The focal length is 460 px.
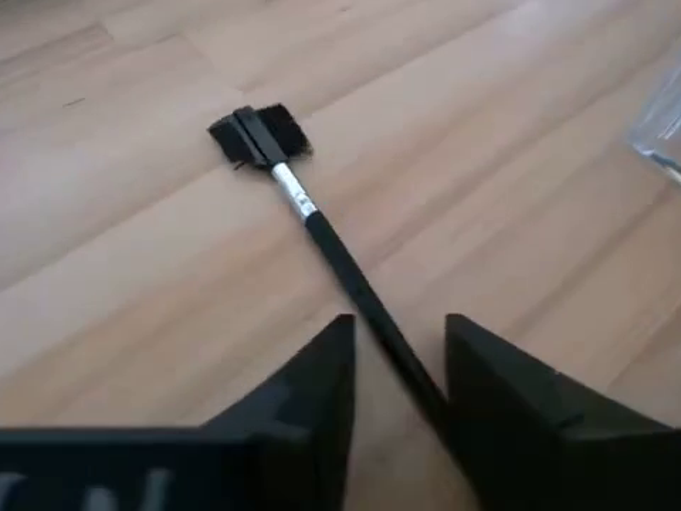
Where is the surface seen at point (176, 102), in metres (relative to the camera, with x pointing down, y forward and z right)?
(-0.039, 0.121, -0.042)

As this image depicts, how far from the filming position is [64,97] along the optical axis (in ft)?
0.404

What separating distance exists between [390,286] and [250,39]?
86 mm

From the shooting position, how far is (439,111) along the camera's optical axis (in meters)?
0.118

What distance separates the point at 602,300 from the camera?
9.2 cm

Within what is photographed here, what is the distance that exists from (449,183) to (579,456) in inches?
2.67

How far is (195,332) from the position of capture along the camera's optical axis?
90mm

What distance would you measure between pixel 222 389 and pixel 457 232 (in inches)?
2.27

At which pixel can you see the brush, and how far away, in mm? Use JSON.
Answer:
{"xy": [334, 250], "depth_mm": 97}

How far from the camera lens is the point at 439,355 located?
0.088 meters

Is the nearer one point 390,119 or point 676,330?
point 676,330

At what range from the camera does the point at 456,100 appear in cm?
12.0

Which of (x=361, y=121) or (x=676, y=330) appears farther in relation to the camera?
(x=361, y=121)

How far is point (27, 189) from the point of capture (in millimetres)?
111

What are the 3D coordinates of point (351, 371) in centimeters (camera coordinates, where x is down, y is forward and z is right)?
(2.2, 8.7, 0.2)

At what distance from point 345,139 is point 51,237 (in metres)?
0.070

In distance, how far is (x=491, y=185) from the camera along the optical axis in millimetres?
105
